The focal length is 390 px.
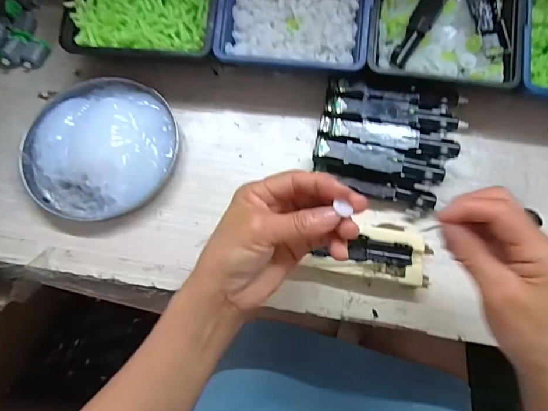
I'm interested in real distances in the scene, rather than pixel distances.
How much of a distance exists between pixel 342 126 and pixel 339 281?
0.14 metres

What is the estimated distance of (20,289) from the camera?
432 mm

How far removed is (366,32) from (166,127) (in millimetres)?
213

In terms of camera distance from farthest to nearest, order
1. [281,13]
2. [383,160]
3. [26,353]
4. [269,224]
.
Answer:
[26,353] > [281,13] > [383,160] > [269,224]

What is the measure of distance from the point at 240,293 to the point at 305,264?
0.11m

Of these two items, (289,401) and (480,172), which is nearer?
(480,172)

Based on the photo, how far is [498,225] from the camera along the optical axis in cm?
22.1

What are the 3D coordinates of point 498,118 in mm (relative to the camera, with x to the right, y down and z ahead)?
(237, -92, 387)

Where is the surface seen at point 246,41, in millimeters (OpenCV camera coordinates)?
(-26, -163, 377)

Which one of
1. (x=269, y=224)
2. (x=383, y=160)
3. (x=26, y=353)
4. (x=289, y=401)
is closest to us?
(x=269, y=224)

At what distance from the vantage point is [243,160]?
391 millimetres

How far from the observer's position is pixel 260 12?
0.38 meters

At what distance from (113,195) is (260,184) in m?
0.17

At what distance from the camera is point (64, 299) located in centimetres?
89.5

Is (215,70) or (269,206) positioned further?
(215,70)

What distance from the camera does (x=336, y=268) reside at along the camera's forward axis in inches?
13.57

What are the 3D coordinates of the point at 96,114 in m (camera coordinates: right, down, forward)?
(-0.172, -0.090, 0.388)

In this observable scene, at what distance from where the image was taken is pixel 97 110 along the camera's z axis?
39.0 centimetres

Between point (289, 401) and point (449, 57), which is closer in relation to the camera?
point (449, 57)

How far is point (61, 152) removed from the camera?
1.256 ft

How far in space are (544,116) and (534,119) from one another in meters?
0.01

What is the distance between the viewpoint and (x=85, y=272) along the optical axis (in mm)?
372

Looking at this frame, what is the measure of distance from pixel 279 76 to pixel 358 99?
3.76 inches
